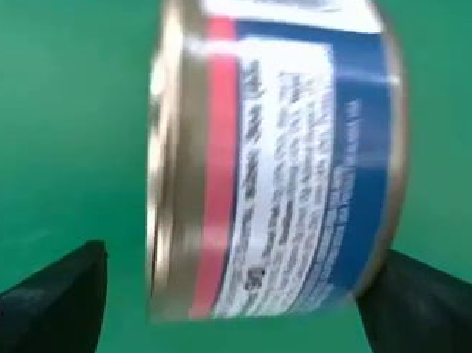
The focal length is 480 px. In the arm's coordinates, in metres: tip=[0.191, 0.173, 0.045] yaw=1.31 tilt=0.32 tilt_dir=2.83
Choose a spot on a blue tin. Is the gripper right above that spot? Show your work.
Blue tin: at (277, 142)
Where the gripper would land: (216, 259)
Offset right in the image: about 0.006 m
Offset up in the image: about 0.025 m
Image right, in the arm's axes = (cos(yaw), sin(yaw)) = (cos(1.31), sin(1.31)) = (0.258, 0.966)
Image up, in the arm's axes = (-sin(yaw), cos(yaw)) = (-0.966, 0.258)
Move = offset right * image right + offset up * image up = 0.006 * (0.258, 0.966) + 0.025 * (-0.966, 0.258) = (-0.023, 0.012) m
New position = tip + move = (0.191, 0.173) + (-0.023, 0.012) = (0.168, 0.185) m
Length of the move = sqrt((-0.023)^2 + 0.012^2) = 0.026 m
Lined up (within 0.02 m)? 0.026 >= 0.02, so no
